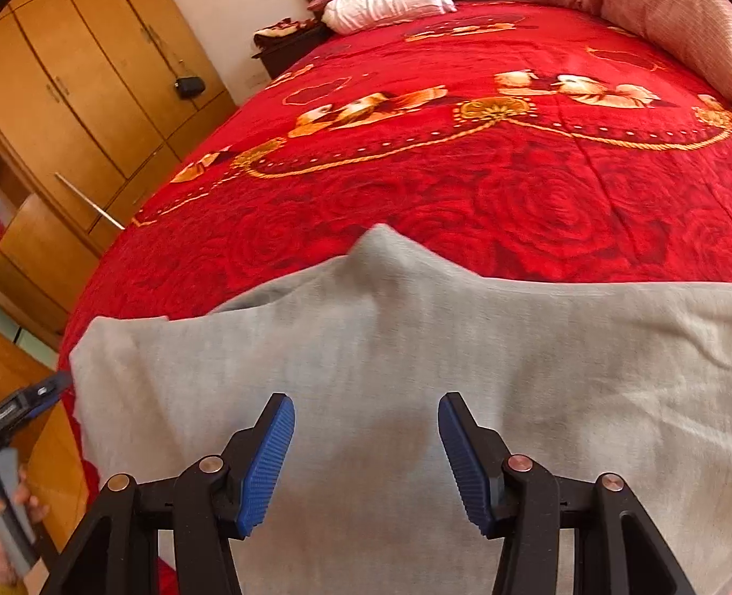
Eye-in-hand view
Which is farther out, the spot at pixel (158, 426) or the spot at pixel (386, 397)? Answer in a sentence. Given the spot at pixel (158, 426) and the spot at pixel (386, 397), the farther one from the lens is the spot at pixel (158, 426).
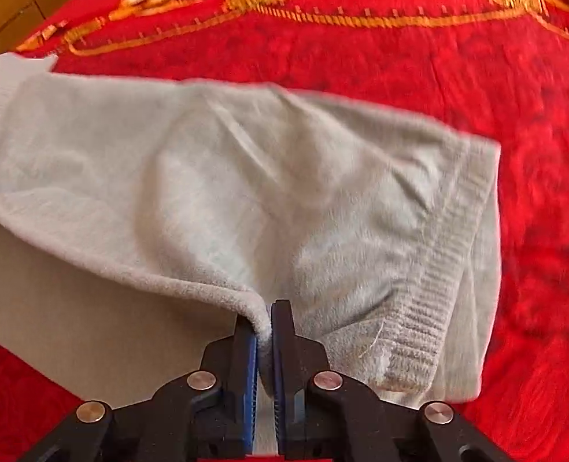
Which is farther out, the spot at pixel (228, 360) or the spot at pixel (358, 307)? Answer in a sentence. Given the spot at pixel (228, 360) and the spot at pixel (358, 307), the farther one from the lens is the spot at pixel (358, 307).
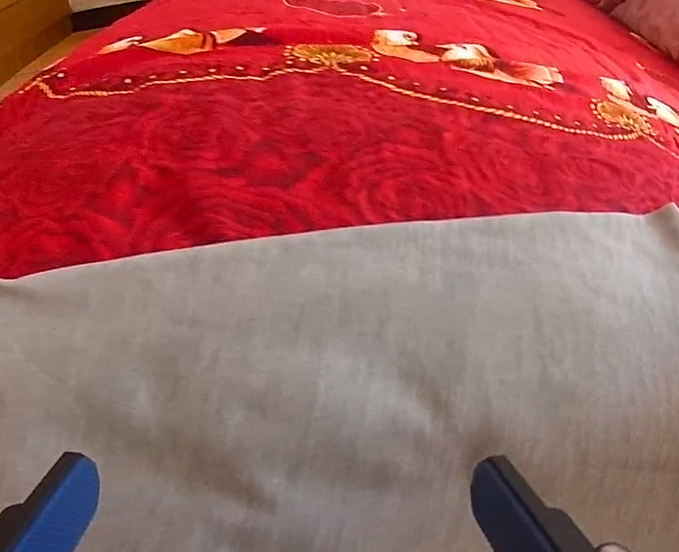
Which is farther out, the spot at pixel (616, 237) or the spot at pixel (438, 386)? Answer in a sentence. Given the spot at pixel (616, 237) and the spot at pixel (438, 386), the farther one from the lens is the spot at pixel (616, 237).
